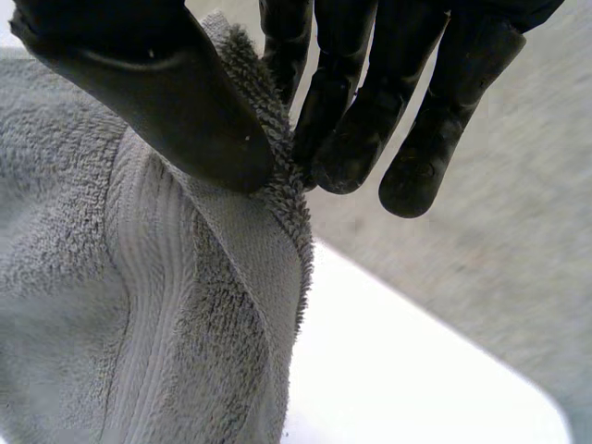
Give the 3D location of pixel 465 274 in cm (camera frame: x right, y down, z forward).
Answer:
(30.2, 9.7, 63.4)

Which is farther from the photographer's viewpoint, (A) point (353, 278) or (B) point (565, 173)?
(A) point (353, 278)

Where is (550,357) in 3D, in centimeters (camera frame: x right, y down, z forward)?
(42.2, 22.7, 59.0)

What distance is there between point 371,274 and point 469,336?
20.3 centimetres

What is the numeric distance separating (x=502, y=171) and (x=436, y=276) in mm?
211

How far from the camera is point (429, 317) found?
658 mm

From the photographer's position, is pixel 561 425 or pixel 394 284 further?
pixel 394 284

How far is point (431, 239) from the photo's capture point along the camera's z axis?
0.654 meters

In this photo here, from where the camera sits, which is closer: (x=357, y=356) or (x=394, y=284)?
(x=357, y=356)

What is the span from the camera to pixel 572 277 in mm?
559

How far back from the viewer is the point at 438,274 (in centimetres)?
65.7

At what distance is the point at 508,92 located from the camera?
0.562 metres

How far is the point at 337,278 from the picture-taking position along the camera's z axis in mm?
646

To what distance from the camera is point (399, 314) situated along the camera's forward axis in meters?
0.624

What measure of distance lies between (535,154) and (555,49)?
0.498ft

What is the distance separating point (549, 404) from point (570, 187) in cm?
34.3

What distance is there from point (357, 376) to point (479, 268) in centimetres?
32.1

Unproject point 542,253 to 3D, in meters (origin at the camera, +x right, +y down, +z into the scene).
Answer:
(0.396, 0.056, 0.573)

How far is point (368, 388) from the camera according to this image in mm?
432

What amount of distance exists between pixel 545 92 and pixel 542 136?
64 millimetres

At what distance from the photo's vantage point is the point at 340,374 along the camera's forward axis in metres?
0.432
